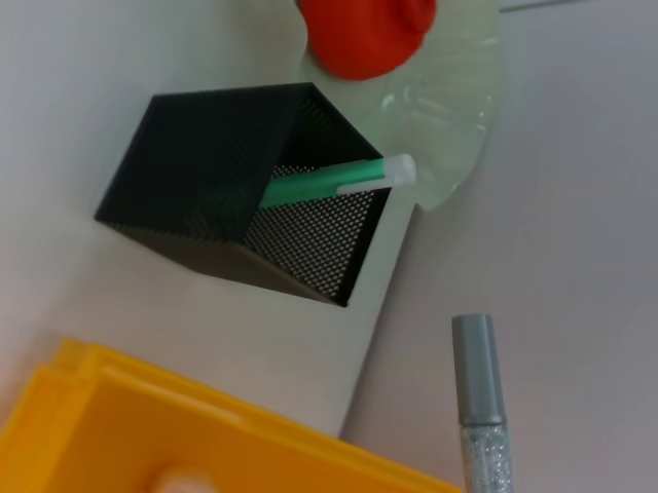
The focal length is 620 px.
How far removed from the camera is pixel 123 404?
32.3 centimetres

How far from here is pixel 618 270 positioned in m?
0.382

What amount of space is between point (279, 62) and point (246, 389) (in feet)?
0.659

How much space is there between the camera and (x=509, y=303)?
420mm

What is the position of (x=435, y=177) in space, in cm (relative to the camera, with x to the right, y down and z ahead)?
(6.9, -4.9, 43.2)

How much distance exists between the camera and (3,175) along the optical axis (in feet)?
0.880

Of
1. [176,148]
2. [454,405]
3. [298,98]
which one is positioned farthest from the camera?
[454,405]

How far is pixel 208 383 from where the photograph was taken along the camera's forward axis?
36.3cm

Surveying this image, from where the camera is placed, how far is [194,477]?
1.128ft

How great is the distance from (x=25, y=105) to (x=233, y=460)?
232mm

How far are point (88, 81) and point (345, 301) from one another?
0.157m

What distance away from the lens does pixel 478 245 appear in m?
0.449

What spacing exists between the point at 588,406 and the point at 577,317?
5.4 centimetres

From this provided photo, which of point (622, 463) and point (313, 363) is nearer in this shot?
point (622, 463)

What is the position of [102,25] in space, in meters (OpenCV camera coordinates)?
(-0.109, -0.104, 0.294)

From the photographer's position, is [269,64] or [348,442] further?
[348,442]

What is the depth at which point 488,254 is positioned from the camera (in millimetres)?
442

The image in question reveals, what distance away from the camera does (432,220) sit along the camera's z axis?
484 millimetres

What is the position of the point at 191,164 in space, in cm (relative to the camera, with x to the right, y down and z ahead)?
(-6.2, -3.6, 26.9)

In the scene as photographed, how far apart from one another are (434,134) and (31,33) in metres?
0.273

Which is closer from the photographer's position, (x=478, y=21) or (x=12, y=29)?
(x=12, y=29)

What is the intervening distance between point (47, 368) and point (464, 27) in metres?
0.352

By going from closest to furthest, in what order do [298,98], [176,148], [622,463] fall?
1. [298,98]
2. [176,148]
3. [622,463]
